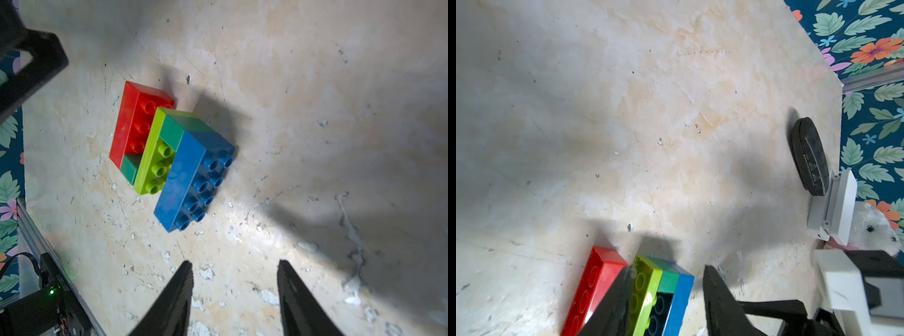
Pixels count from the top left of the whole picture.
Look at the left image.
What three-part shift, in the hand's frame, reaches the small dark green brick @ x=129, y=170?
Answer: Left: 3.1 inches / up: 0.7 inches / forward: 2.5 inches
In the wrist cam view, is the blue brick @ x=182, y=177 up or down from where the gripper points, and by how much?
Answer: Up: 1.2 inches
The blue brick @ x=182, y=177 — left of the gripper or not?
Answer: Yes
Looking down the gripper's axis, how far ahead of the tips is the blue brick @ x=182, y=177?
Answer: Approximately 1.4 inches
